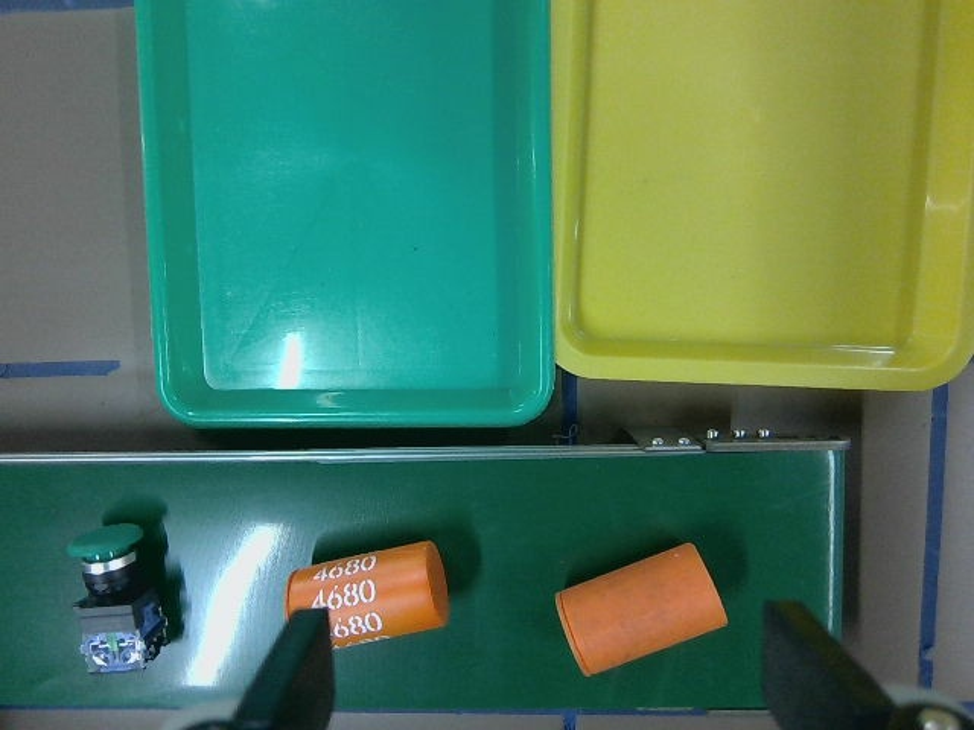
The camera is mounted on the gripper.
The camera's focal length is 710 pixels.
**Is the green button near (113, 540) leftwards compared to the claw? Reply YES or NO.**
YES.

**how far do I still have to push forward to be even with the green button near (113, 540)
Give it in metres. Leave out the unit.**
0.235

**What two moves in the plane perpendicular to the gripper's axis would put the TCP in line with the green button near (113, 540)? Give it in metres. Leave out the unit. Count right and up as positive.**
[-0.227, -0.069]

